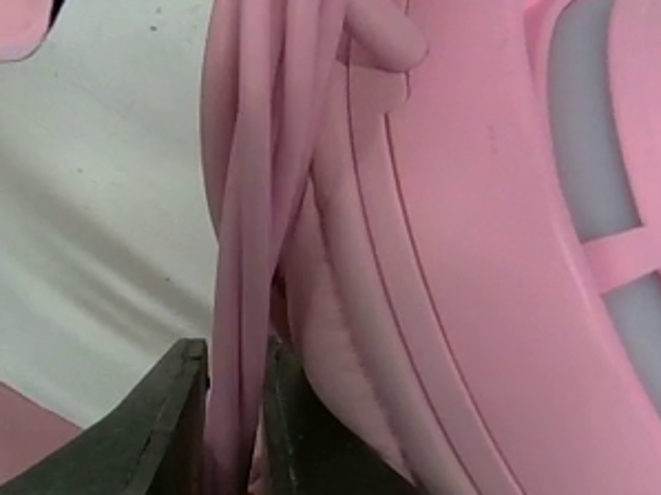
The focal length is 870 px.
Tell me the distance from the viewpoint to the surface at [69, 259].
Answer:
278mm
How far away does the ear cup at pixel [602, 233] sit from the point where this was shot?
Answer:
99mm
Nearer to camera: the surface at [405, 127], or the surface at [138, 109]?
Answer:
The surface at [405, 127]
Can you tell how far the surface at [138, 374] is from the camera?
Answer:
280mm
